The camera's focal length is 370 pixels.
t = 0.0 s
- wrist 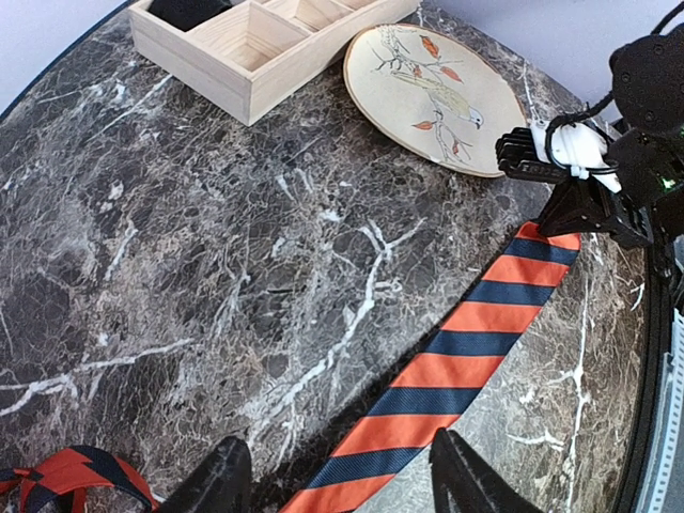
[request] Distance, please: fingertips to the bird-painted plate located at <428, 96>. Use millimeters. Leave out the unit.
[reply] 326
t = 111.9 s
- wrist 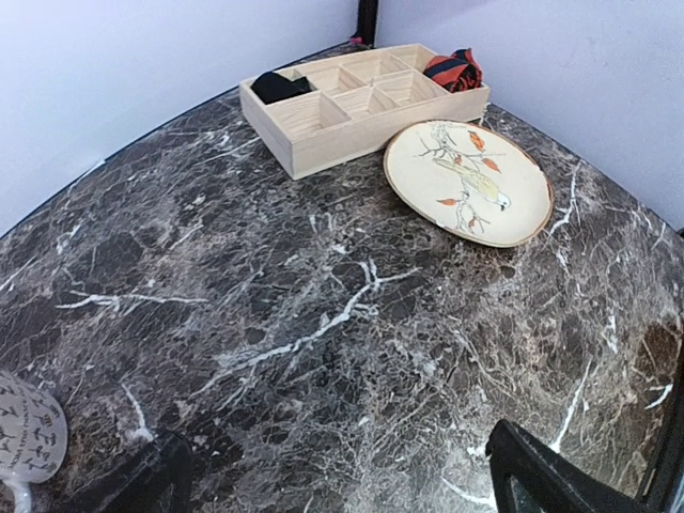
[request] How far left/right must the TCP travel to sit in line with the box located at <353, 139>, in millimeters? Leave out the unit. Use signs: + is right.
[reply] 18
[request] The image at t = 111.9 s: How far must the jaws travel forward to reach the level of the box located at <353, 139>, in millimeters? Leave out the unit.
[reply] 355
